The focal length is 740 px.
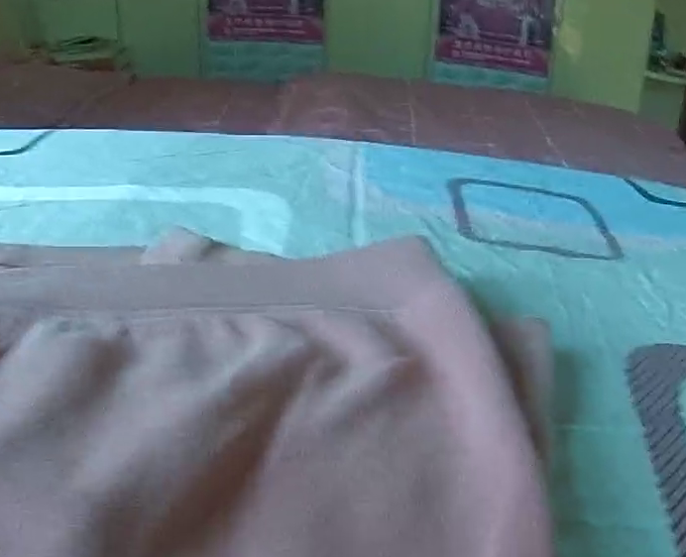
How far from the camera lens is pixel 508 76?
2454 mm

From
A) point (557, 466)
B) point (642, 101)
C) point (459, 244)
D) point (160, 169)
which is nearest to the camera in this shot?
point (557, 466)

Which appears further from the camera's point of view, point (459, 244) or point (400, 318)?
point (459, 244)

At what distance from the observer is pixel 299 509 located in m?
0.22

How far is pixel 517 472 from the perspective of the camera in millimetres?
236

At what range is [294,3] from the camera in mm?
2388

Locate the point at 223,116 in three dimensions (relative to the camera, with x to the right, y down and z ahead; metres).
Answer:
(-0.262, -0.379, 1.671)

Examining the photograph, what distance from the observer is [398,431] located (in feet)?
0.86

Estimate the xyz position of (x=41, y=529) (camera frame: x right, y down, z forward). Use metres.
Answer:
(-0.091, 0.074, 0.201)

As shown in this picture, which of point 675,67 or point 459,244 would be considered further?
point 675,67

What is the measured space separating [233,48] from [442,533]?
2443mm

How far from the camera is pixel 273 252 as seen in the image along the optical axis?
399 mm

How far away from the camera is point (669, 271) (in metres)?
0.43

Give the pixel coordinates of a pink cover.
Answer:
(270, 107)

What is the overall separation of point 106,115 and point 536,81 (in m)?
1.47

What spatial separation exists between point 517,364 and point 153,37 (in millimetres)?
2429

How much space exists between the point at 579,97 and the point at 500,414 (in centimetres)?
245.0

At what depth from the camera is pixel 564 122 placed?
1.70 metres
